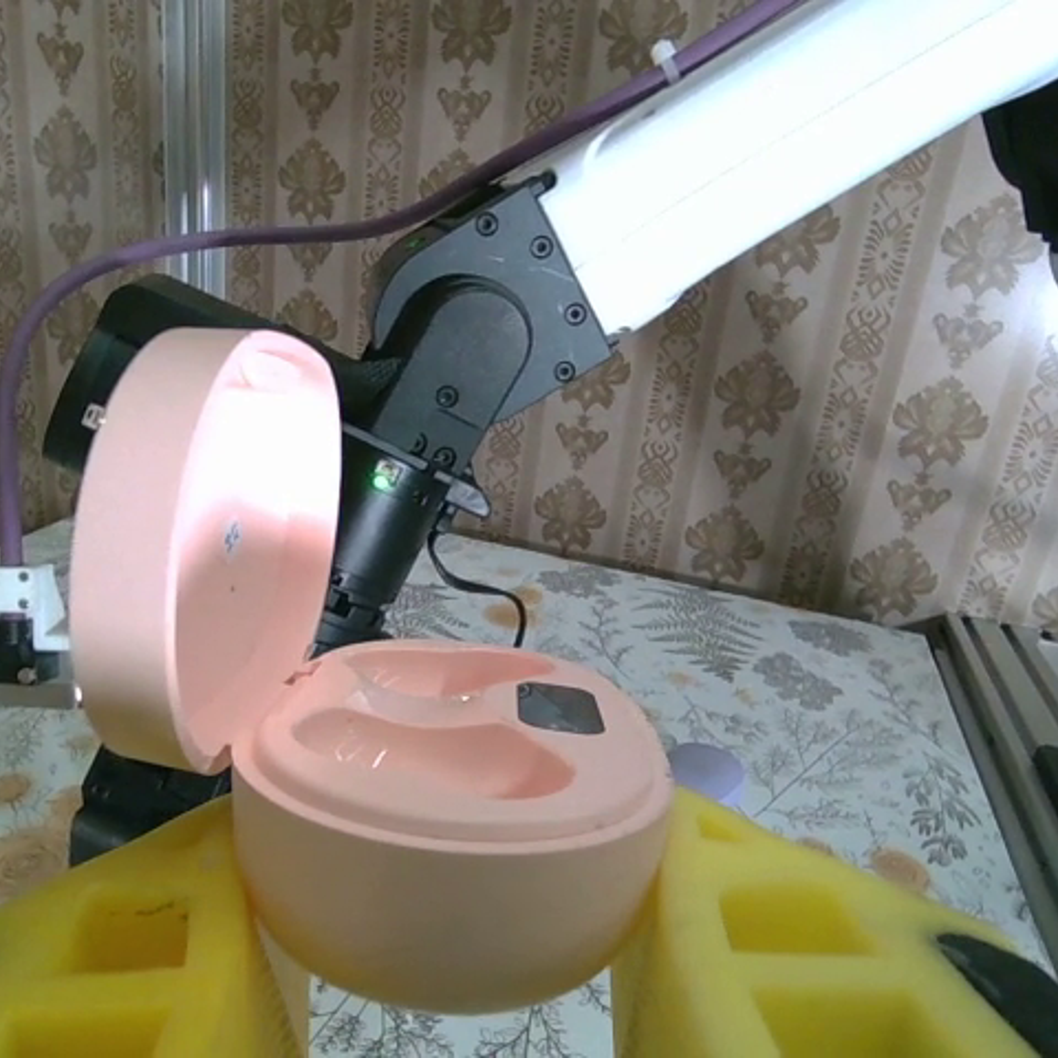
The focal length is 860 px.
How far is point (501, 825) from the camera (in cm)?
6.1
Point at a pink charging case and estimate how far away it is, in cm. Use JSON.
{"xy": [452, 805], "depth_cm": 6.3}
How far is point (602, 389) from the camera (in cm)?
75.9
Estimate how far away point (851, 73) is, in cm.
24.9
